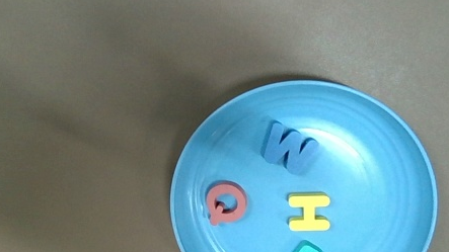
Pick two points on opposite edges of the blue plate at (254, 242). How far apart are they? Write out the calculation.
Actual size ≈ 19.4 cm
Edge pixels: (178, 240), (428, 162)
Size in the image = √((428 - 178)² + (240 - 162)²) = 262 px
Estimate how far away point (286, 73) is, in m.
0.29
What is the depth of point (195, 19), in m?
0.29
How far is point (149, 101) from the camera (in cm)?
30.7
